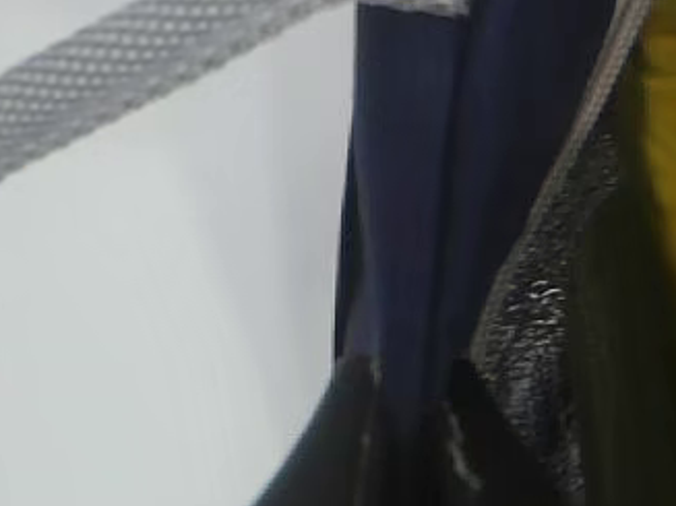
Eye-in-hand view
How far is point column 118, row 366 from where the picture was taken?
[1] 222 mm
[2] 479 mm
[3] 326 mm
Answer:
3
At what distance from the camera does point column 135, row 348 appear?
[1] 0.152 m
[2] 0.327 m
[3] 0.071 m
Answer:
2
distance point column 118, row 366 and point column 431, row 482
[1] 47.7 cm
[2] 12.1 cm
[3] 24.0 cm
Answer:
3
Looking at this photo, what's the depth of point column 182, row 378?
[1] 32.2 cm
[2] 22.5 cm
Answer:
1
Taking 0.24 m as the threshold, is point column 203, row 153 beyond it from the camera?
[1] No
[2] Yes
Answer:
2
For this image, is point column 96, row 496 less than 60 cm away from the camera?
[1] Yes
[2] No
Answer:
1
